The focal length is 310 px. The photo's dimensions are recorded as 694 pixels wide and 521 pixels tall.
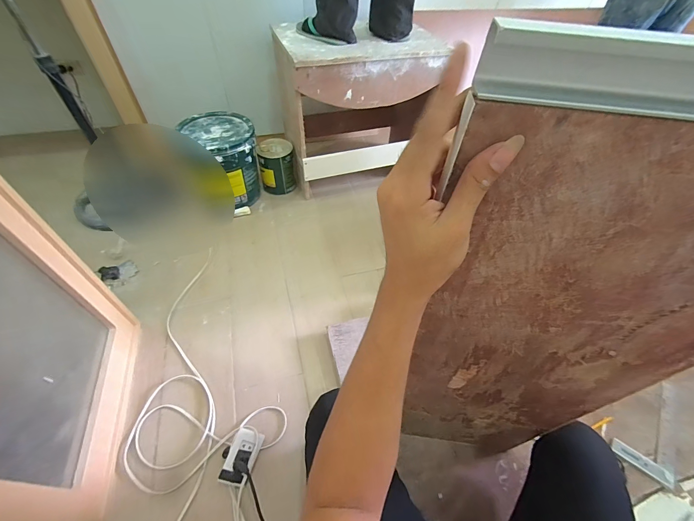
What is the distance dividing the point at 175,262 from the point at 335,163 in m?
0.767

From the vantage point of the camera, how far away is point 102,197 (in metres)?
1.246

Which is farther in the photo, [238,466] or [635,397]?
[635,397]

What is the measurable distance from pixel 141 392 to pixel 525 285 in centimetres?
102.4

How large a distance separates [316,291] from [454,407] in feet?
2.116

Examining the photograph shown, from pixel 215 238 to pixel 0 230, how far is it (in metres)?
0.722

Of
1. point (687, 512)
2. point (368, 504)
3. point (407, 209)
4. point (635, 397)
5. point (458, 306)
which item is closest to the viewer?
point (407, 209)

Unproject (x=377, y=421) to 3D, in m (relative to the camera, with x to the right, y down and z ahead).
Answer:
(0.027, 0.145, 0.281)

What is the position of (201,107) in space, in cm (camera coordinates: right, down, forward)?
(-73.2, -76.7, 156.5)

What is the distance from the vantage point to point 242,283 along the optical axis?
1162 mm

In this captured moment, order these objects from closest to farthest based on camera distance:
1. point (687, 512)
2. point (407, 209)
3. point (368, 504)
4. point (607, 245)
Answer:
point (407, 209), point (607, 245), point (368, 504), point (687, 512)

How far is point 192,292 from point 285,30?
1.084 m

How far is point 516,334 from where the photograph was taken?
1.273 feet

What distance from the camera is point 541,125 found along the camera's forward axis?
0.200 m

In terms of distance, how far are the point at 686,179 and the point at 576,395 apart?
0.416 meters

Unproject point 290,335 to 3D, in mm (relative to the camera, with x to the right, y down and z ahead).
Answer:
(-188, 248, 1037)

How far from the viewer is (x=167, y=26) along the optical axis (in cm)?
136.2

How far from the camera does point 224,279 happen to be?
115.9 cm

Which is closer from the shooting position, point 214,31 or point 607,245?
point 607,245

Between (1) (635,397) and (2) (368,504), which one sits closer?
(2) (368,504)

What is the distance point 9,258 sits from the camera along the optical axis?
0.629 metres

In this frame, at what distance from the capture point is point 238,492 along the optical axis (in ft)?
2.441

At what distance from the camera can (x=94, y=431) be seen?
762mm
